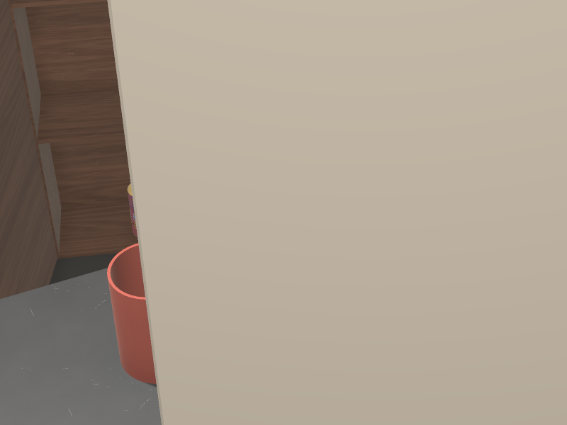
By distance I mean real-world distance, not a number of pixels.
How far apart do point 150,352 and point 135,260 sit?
9.3 centimetres

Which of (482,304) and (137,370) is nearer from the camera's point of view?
(482,304)

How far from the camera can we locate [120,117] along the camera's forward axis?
88.01 inches

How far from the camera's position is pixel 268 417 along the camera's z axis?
635mm

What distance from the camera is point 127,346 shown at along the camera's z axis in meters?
1.076

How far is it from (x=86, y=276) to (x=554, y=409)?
2.320 feet

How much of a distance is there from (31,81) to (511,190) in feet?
5.801

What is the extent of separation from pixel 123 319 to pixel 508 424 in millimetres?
509

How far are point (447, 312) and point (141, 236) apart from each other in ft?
0.531

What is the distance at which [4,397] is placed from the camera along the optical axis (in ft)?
3.557

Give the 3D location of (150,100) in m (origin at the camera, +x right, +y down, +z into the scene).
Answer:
(-0.060, -0.051, 0.503)

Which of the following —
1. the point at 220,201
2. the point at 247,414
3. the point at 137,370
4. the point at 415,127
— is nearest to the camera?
the point at 415,127

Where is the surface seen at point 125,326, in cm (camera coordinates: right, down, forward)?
(-15.0, 10.9, 105.8)

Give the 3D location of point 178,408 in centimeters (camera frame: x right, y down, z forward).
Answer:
(-6.0, 11.2, 63.5)

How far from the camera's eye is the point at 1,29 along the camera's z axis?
194.6cm

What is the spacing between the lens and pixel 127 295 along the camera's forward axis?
102.9 centimetres

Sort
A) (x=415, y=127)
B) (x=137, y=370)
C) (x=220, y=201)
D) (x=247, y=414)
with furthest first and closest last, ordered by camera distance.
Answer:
(x=137, y=370) > (x=247, y=414) > (x=220, y=201) > (x=415, y=127)

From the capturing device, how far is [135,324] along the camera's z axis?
1047mm

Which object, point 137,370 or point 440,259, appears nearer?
point 440,259

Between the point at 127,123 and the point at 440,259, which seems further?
the point at 440,259

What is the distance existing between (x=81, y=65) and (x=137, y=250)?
1.264 meters

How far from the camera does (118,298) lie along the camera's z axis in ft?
3.411

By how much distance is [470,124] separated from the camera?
0.501 m
